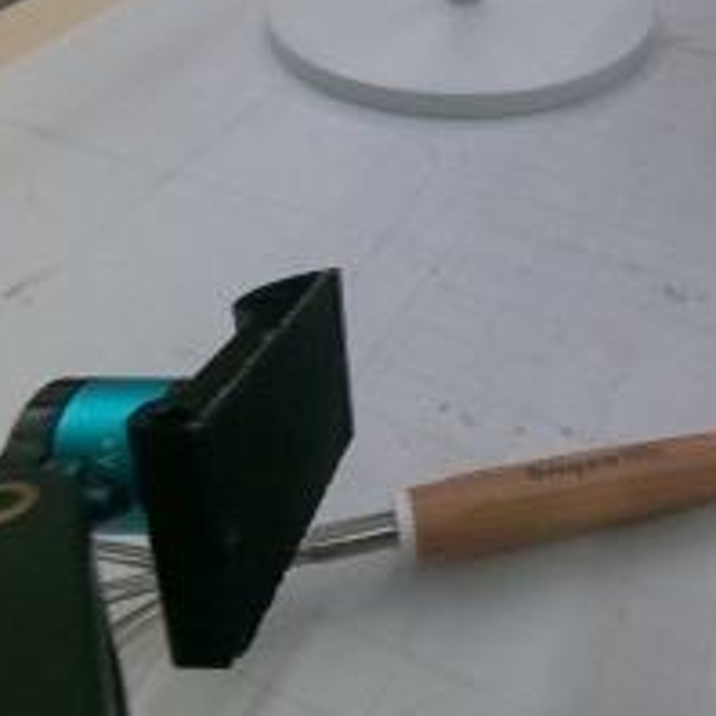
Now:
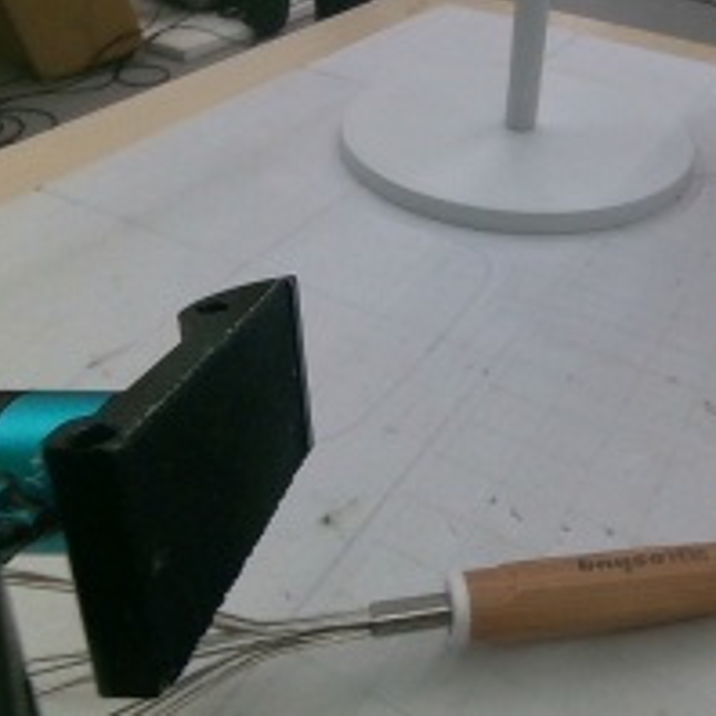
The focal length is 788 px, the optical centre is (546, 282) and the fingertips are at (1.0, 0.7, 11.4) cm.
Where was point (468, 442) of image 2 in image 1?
[416, 348]
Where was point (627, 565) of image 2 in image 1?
[580, 470]
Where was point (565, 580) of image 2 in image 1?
[515, 490]
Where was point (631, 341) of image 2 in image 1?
[587, 227]
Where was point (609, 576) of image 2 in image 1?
[561, 483]
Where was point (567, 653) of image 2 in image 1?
[524, 561]
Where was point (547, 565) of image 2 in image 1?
[497, 476]
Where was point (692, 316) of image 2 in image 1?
[652, 196]
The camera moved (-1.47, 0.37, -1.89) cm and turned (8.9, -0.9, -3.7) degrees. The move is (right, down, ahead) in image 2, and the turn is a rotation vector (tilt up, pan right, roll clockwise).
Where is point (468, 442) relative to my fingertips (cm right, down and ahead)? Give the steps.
In image 1: (416, 348)
Lens distortion: small
With the camera's turn undone = (416, 348) rotated by (-8.9, 0.9, 3.7) degrees = (418, 465)
Parallax in x = 418 - 468 = -50 px
Pixels from centre = 418 - 546 = -128 px
Depth = (focal length * move right - pixels from centre * move ahead) / parallax = (788 * (-1.47) - (-128) * (-1.89)) / (-50) = (-1158.36 - 241.92) / (-50) = -1400.28 / (-50) = 28.0 cm
Right of the camera = (x - centre x) * depth / focal length = (468 - 546) * 28.0 / 788 = -2.8 cm
Down from the camera = (y - centre y) * depth / focal length = (442 - 282) * 28.0 / 788 = 5.7 cm
Offset = (right, down, depth) - fingertips = (-2.8, 5.7, 28.0) - (1.0, 0.7, 11.4) = (-3.8, 5.0, 16.6) cm
Is that point where the fingertips would close? no
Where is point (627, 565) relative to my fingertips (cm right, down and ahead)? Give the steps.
In image 1: (580, 470)
Lens distortion: small
With the camera's turn undone = (580, 470) rotated by (-8.9, 0.9, 3.7) degrees = (578, 608)
Parallax in x = 578 - 627 = -49 px
Pixels from centre = 578 - 546 = 32 px
Depth = (focal length * move right - pixels from centre * move ahead) / parallax = (788 * (-1.47) - 32 * (-1.89)) / (-49) = (-1158.36 - (-60.48)) / (-49) = -1097.88 / (-49) = 22.4 cm
Right of the camera = (x - centre x) * depth / focal length = (627 - 546) * 22.4 / 788 = 2.3 cm
Down from the camera = (y - centre y) * depth / focal length = (565 - 282) * 22.4 / 788 = 8.0 cm
Offset = (right, down, depth) - fingertips = (2.3, 8.0, 22.4) - (1.0, 0.7, 11.4) = (1.3, 7.3, 11.0) cm
Is that point where the fingertips would close? no
